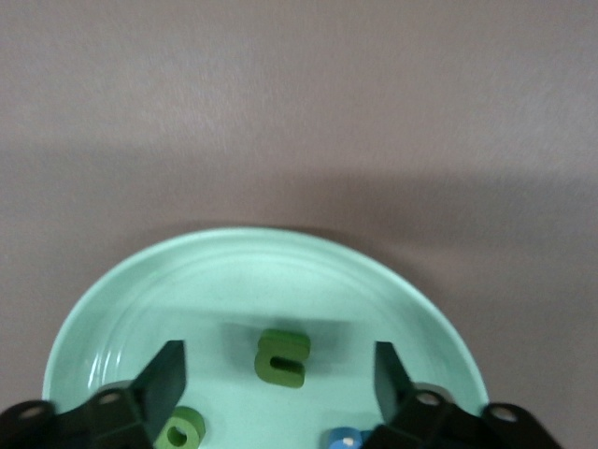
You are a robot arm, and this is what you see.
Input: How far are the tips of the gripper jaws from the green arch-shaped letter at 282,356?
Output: approx. 0.4 cm
